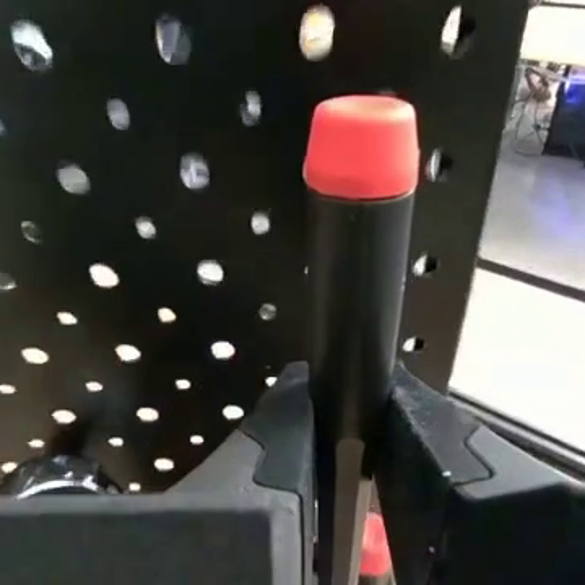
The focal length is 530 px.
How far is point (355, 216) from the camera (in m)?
0.07
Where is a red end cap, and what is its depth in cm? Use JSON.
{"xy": [363, 148], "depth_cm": 6.7}
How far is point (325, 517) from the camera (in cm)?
9.4
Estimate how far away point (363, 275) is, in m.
0.07
